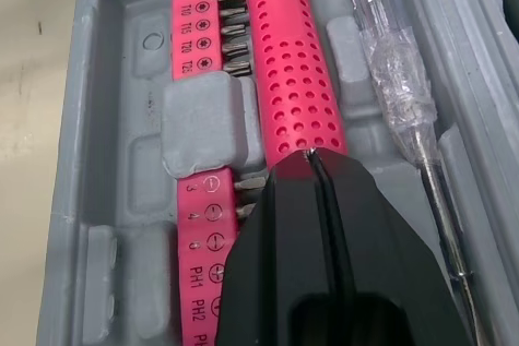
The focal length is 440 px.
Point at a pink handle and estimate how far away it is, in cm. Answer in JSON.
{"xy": [294, 68], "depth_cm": 12.4}
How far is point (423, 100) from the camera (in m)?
0.12
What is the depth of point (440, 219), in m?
0.10
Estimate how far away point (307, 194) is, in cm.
7.8
